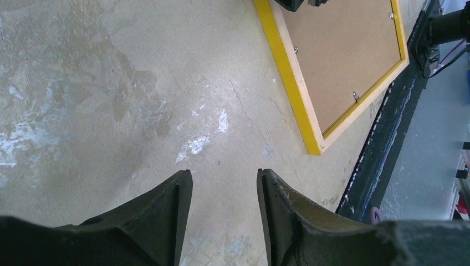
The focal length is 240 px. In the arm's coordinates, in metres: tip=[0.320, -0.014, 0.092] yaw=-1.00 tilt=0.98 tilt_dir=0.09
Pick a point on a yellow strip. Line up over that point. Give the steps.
Yellow strip: pixel (273, 33)
Where the gripper would land: (178, 162)
Gap right in the picture ≈ 0.102 m
Gap up in the picture ≈ 0.137 m
Picture right, in the arm's axes = (cos(yaw), sin(yaw)) = (cos(-1.00), sin(-1.00)) = (0.540, -0.841)
Picture up, in the arm's axes = (-sin(yaw), cos(yaw)) = (0.841, 0.540)
Move = gap right × picture right + gap up × picture up = 0.102 × (0.540, -0.841) + 0.137 × (0.841, 0.540) = (0.170, -0.012) m
Goal = tip + move = (0.320, -0.014) + (0.170, -0.012) = (0.490, -0.026) m
Distance to move = √(0.170² + (-0.012)²) = 0.170 m
Lined up before moving (within 0.02 m)? 0.170 ≥ 0.02, so no
